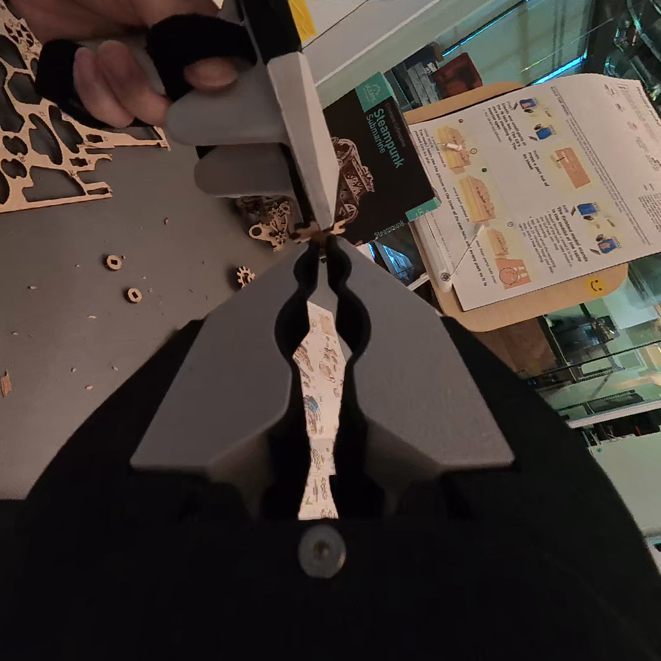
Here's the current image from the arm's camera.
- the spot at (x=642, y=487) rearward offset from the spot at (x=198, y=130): 353.9 centimetres
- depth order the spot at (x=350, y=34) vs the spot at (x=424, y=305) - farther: the spot at (x=350, y=34)
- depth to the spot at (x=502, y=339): 268.5 centimetres
